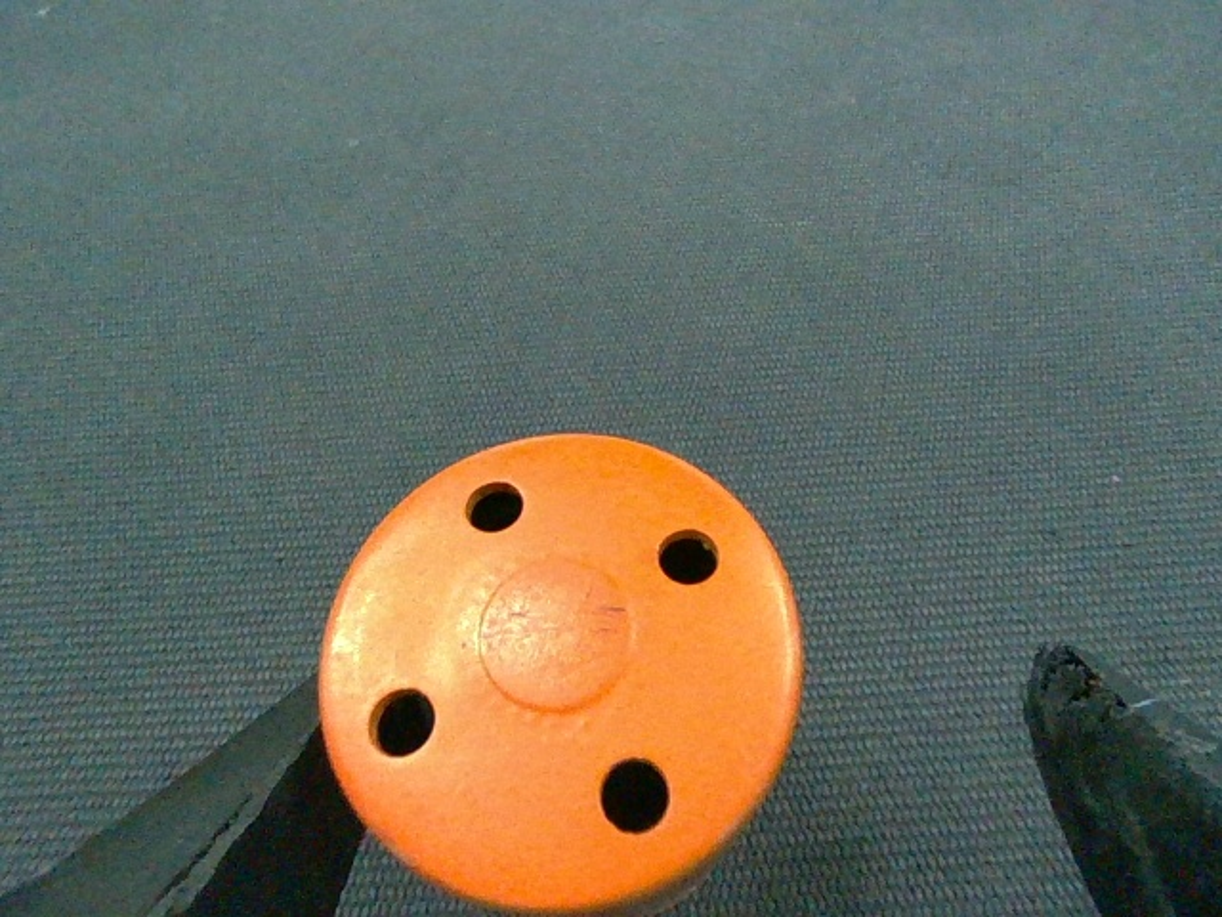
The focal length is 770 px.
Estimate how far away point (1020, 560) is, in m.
0.16
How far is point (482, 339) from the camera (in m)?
0.20
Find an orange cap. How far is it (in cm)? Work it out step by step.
Pixel: (564, 667)
Endpoints: (321, 673), (800, 673)
Apparent span = 800 − 321 = 479 px
Real span ≈ 4.5 cm
Depth = focal length × real span ÷ apparent span = 770 × 4.5 ÷ 479 = 7.2 cm
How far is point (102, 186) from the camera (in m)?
0.25
